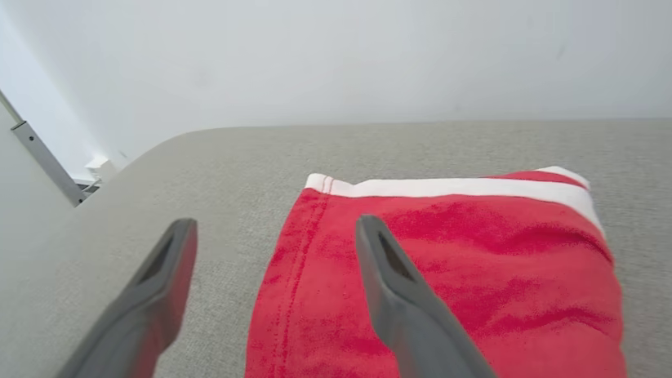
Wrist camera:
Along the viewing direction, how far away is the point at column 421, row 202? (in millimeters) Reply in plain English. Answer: From where the picture was taken, the point at column 421, row 202 is about 223 millimeters away.
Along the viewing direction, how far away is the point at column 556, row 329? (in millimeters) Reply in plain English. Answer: From where the picture was taken, the point at column 556, row 329 is about 175 millimeters away.
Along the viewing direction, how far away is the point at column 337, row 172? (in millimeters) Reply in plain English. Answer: From where the picture was taken, the point at column 337, row 172 is about 370 millimeters away.
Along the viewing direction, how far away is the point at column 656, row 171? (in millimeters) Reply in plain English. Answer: From where the picture was taken, the point at column 656, row 171 is about 275 millimeters away.
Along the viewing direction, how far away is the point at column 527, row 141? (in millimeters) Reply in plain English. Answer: From where the picture was taken, the point at column 527, row 141 is about 344 millimeters away.
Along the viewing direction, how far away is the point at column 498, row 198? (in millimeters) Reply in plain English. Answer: From where the picture was taken, the point at column 498, row 198 is about 213 millimeters away.
